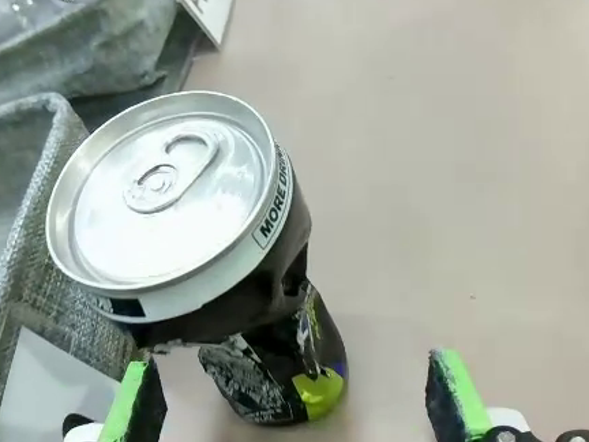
The camera is separated from the dark can located at column 199, row 266 by 9.3 centimeters.
The z-distance from the camera to the surface at column 382, row 57 is 33.3 centimeters.
The image puts the surface at column 378, row 48 at a depth of 34.1 centimeters.
The 3D distance between the dark can located at column 199, row 266 and the surface at column 169, row 78 comes to 28.7 centimeters.
As the crow flies, the surface at column 220, row 369 to the surface at column 378, row 48 is 26.3 centimeters.
The surface at column 236, row 169 appears at a camera distance of 10.3 centimeters.
